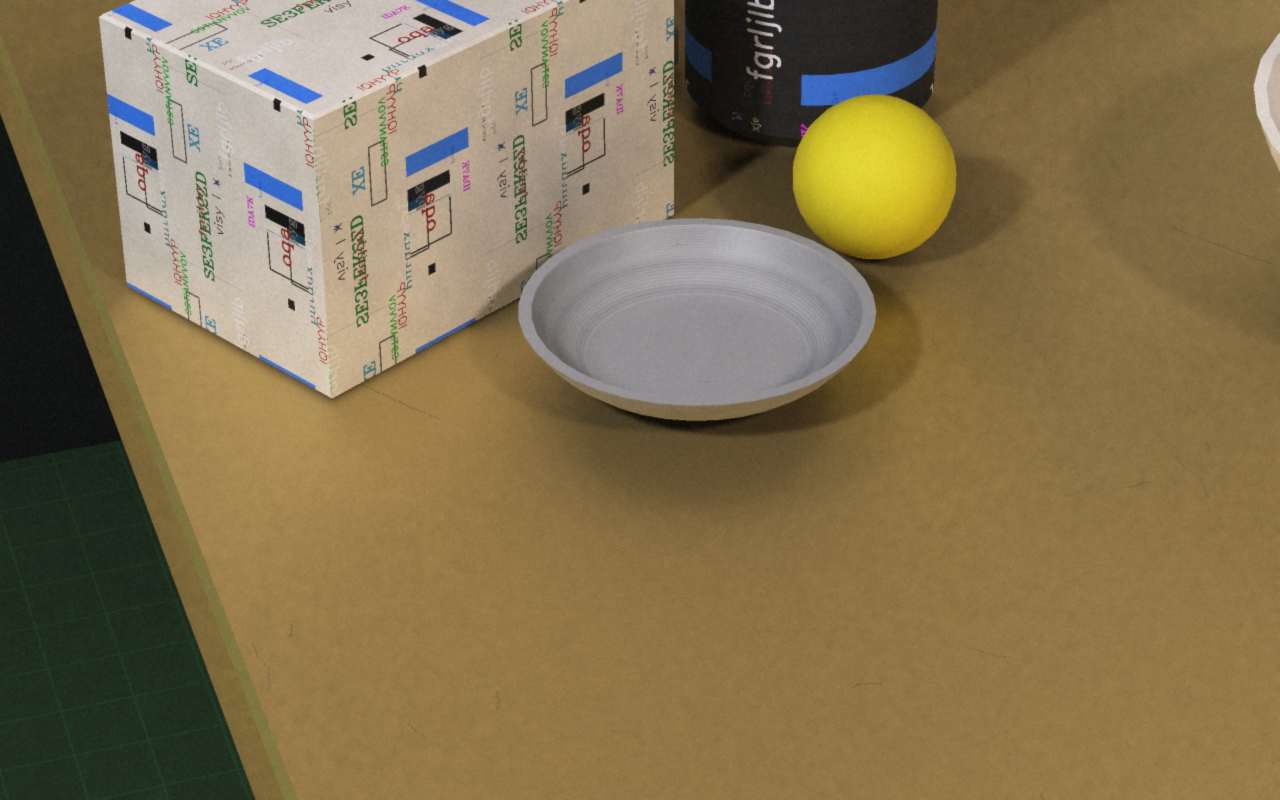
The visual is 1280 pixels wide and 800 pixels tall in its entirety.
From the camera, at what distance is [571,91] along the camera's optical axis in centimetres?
79.3

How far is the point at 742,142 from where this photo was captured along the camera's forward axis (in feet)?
2.868

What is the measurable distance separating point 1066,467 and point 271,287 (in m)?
0.185

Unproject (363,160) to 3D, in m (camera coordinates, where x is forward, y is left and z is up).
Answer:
(0.749, 0.062, 0.053)

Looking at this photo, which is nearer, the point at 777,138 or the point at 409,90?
the point at 409,90

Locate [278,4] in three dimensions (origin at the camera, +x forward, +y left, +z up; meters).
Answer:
(0.778, 0.084, 0.091)

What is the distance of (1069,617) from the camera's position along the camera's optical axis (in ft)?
2.300

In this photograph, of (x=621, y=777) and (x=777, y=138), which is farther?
(x=777, y=138)

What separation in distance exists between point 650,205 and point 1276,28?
20.4 cm

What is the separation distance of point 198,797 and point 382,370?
111.9 cm

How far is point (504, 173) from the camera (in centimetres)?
78.7

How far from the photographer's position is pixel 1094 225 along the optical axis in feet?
2.746

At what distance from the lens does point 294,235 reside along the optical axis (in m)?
0.755

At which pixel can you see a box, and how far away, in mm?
[376,161], 752 mm

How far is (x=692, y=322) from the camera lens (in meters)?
0.792

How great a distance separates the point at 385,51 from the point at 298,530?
0.112m

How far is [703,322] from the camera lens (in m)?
0.792

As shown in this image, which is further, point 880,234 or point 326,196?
point 880,234
